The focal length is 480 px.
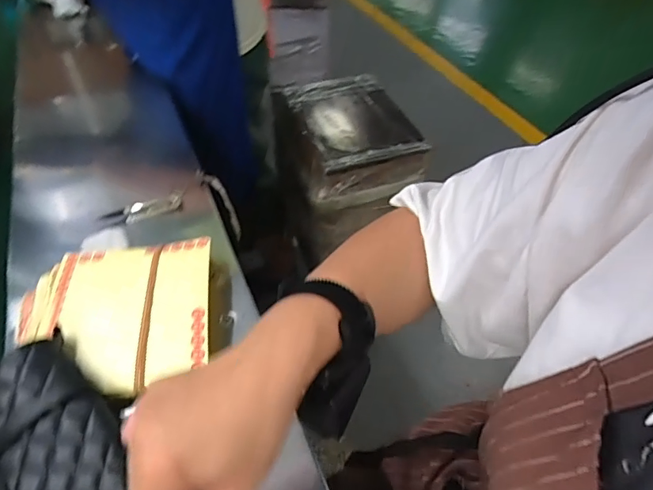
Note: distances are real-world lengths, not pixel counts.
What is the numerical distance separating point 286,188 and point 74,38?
60.9cm

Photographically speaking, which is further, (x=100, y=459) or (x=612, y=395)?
(x=100, y=459)

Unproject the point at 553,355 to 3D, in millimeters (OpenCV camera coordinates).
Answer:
(124, 60, 269)

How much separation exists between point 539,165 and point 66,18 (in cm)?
108.4

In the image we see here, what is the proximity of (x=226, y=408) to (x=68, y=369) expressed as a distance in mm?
209

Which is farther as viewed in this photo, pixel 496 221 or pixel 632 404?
pixel 496 221

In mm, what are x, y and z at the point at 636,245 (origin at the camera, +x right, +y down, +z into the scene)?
(144, 0, 230)

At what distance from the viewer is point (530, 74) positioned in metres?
2.597

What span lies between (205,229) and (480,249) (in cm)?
69.3

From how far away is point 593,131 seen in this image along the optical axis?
26.0 cm

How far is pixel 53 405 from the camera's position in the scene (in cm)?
35.5

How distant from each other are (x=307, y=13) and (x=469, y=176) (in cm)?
158.1

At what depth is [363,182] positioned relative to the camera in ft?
3.391

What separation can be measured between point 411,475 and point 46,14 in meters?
1.193

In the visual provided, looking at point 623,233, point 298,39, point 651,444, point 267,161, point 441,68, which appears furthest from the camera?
point 441,68

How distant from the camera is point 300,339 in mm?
277

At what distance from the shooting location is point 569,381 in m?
0.245

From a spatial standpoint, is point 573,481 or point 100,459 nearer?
point 573,481

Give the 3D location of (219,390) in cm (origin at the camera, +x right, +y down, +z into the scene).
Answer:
(-5.7, 7.7, 25.1)

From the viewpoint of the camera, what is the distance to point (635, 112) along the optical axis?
0.240 meters

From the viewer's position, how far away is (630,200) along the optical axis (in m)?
0.231

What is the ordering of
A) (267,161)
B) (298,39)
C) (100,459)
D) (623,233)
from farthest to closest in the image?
(298,39) > (267,161) > (100,459) > (623,233)

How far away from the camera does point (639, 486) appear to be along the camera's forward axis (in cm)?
19.8
